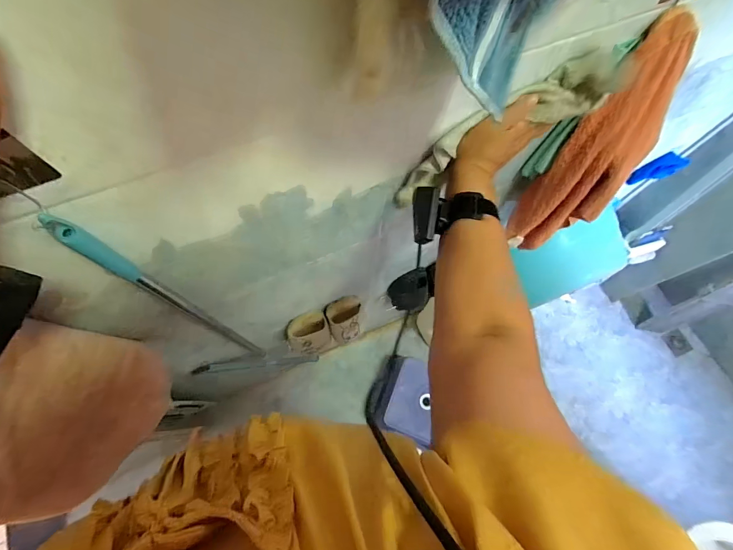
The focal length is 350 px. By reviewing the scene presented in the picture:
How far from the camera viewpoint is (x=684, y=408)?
4.636 ft

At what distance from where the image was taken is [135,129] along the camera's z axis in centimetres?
26.4

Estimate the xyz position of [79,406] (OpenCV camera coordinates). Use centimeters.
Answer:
(-36.1, 16.5, 43.0)

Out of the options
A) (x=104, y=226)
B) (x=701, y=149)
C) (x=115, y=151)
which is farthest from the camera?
(x=701, y=149)

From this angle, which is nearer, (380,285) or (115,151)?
(115,151)

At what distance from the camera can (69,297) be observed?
1.356ft

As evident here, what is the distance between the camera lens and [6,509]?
34.6cm

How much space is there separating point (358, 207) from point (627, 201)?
57.34 inches

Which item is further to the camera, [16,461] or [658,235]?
[658,235]

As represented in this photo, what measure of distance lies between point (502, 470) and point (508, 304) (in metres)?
0.21

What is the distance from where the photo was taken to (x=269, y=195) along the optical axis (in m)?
0.40

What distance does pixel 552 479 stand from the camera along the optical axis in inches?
6.65

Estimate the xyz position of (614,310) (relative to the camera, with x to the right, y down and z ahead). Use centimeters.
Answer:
(110.4, 16.0, 156.9)

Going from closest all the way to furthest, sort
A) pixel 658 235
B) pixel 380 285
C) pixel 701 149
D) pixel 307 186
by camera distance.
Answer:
pixel 307 186 < pixel 380 285 < pixel 701 149 < pixel 658 235

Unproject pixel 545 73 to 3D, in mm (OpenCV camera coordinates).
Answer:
(210, -237, 418)

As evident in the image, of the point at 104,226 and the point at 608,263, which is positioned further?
the point at 608,263

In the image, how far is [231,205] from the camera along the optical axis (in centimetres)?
38.0

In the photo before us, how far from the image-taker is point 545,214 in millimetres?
654

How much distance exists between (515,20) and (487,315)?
0.810 ft

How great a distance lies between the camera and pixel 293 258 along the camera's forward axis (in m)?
0.57

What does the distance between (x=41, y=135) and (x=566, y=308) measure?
1751mm

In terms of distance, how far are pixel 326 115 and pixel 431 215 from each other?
0.18 metres

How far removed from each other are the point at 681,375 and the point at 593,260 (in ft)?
2.83
